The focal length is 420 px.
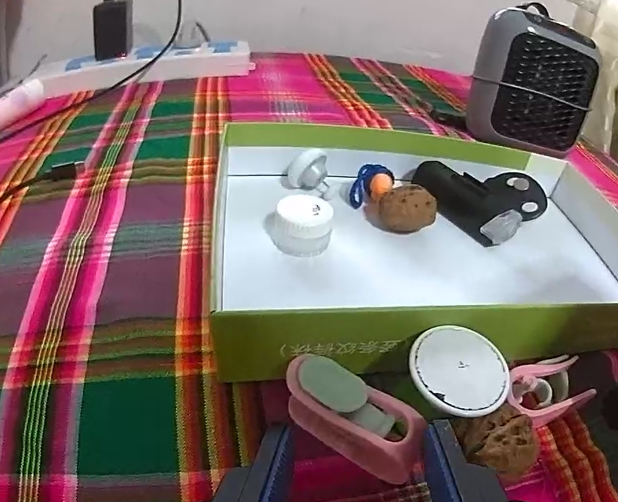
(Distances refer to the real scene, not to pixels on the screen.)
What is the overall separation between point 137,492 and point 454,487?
0.095 metres

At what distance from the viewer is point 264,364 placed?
0.450 ft

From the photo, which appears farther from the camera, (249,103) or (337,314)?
(249,103)

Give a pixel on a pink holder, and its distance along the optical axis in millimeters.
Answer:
[350,418], 116 millimeters

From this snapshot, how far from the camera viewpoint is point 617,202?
325 millimetres

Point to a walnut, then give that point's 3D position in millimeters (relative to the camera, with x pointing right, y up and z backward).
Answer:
(405, 207), at (47, 22, -206)

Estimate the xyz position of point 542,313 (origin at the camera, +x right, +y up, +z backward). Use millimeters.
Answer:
(87, -21, -139)

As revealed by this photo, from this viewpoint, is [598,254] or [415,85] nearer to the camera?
[598,254]

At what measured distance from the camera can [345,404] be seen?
4.64 inches

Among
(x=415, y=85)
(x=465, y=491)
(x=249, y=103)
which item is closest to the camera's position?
(x=465, y=491)

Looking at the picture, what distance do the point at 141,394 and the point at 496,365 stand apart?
0.123m

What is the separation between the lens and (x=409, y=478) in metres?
0.115

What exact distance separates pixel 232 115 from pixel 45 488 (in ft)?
0.951

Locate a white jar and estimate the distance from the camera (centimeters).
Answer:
(302, 227), 18.6 centimeters

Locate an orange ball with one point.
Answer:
(382,183)

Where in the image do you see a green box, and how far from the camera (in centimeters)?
[358, 330], 13.1 centimeters

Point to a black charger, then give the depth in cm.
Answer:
(113, 28), 37.1 cm

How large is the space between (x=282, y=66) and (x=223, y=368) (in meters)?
0.419

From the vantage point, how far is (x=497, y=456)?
0.102 metres

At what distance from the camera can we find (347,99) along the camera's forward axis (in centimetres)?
39.1

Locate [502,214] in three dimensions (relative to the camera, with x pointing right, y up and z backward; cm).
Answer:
(10.5, 2.3, -21.4)

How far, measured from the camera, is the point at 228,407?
0.136m

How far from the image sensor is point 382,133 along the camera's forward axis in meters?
0.245
